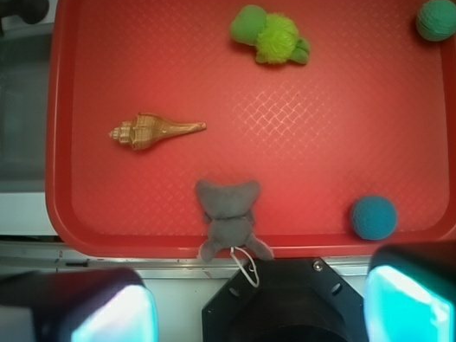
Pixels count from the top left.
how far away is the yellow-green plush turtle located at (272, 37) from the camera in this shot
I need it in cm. 24.3 centimeters
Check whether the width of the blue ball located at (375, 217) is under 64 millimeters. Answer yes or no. yes
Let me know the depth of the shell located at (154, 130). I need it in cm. 24.9 centimeters
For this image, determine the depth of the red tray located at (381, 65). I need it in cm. 26.5 centimeters
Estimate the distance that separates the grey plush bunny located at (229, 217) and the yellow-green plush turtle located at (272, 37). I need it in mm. 159 millimeters
